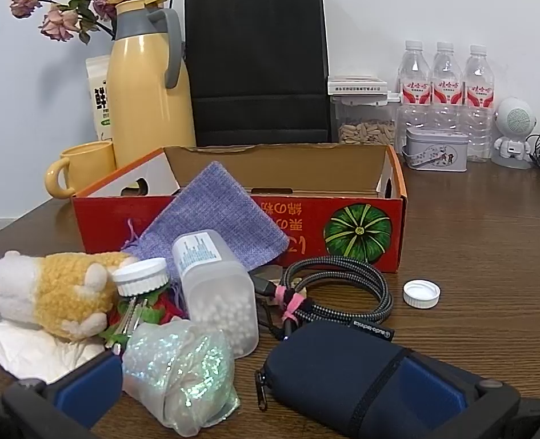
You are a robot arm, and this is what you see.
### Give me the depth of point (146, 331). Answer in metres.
I'd estimate 0.22 metres.

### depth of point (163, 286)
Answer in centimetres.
Maybe 29 centimetres.

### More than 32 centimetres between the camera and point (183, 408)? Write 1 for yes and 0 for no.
0

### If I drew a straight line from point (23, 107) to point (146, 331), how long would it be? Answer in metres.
It's about 0.99 metres.

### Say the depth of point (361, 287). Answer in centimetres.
Close to 35 centimetres.

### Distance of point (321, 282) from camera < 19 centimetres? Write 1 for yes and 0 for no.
0

